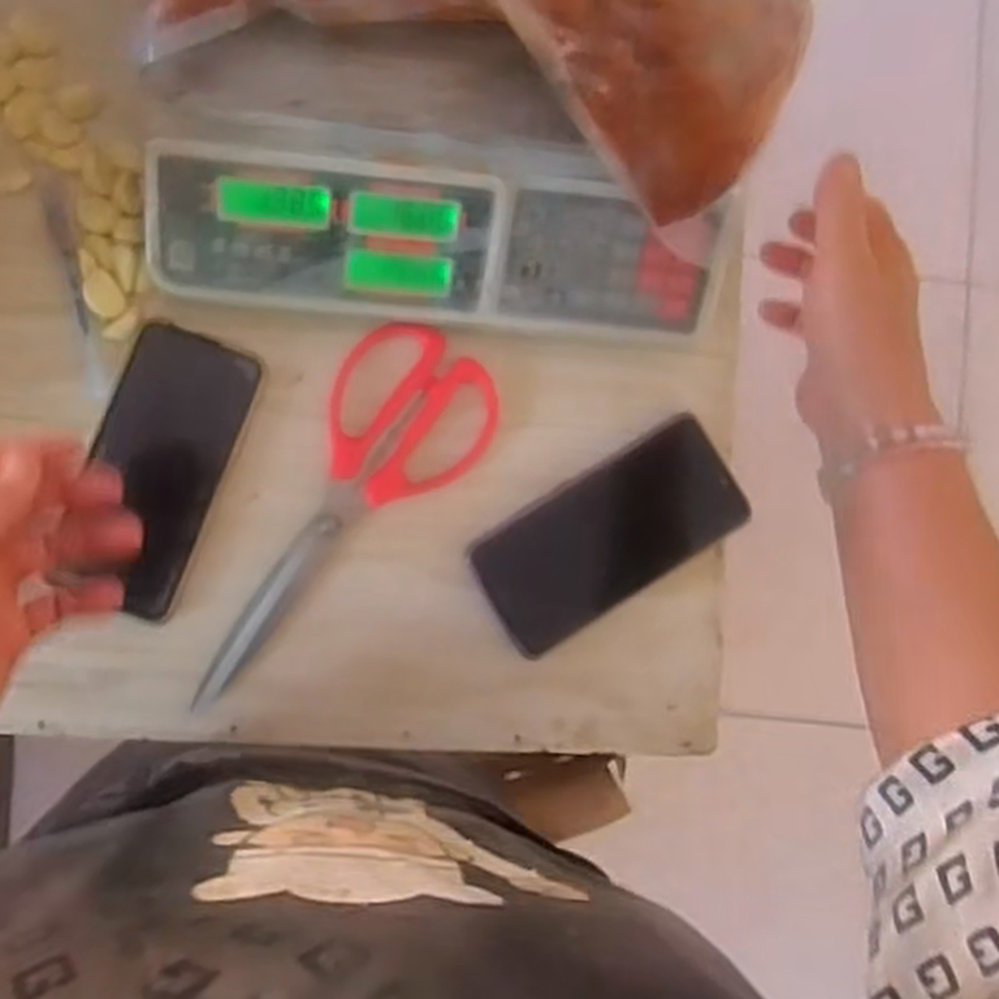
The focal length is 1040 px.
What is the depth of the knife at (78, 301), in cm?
60.3
